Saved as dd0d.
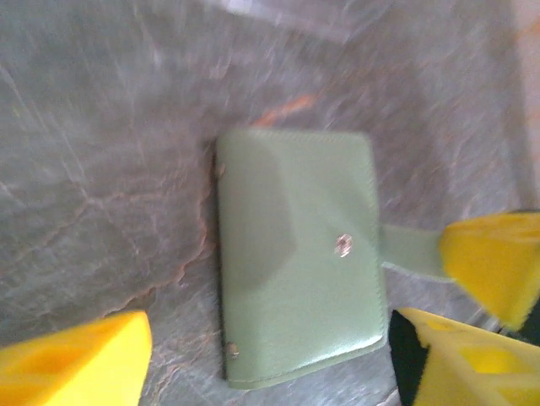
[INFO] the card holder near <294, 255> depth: 0.140m.
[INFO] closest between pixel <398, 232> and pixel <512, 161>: Pixel <398, 232>.
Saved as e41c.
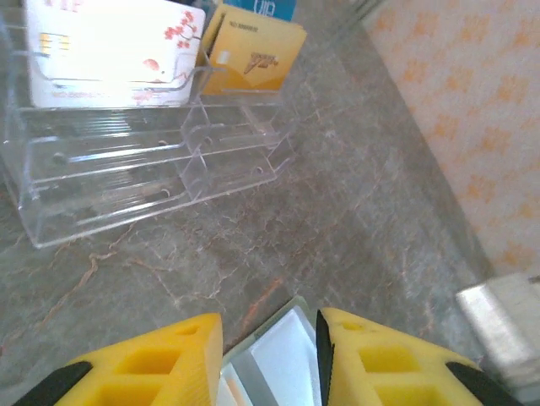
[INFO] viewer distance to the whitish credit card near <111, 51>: 0.153m.
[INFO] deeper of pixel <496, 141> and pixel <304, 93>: Pixel <496, 141>.
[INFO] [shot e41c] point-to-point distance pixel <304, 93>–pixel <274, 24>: 0.201m.
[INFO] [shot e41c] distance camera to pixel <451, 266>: 0.487m.
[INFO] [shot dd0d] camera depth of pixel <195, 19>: 0.142m.
